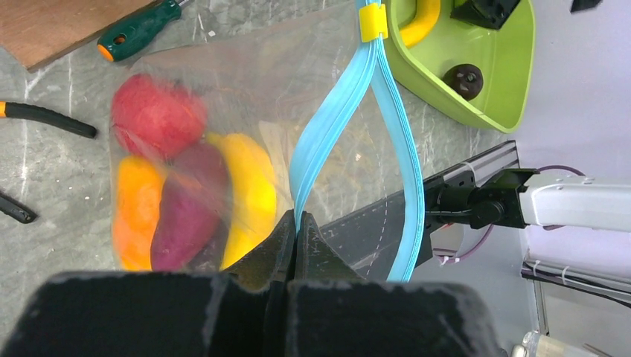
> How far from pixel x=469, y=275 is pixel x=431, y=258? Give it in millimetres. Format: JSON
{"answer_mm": 128}
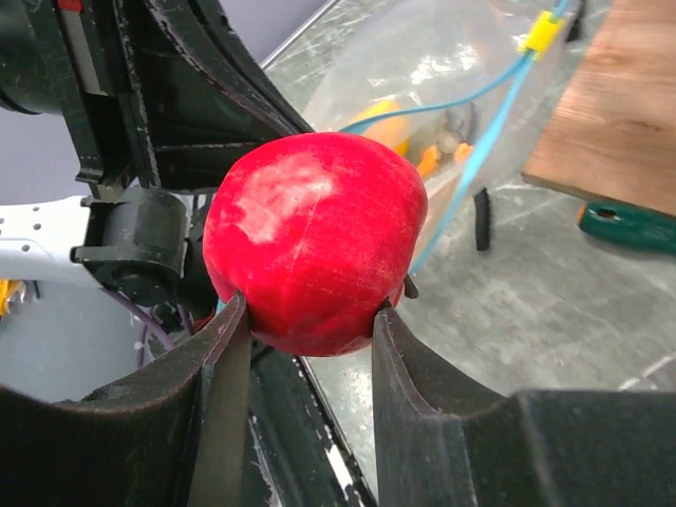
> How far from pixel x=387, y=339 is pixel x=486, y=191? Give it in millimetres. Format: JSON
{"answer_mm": 290}
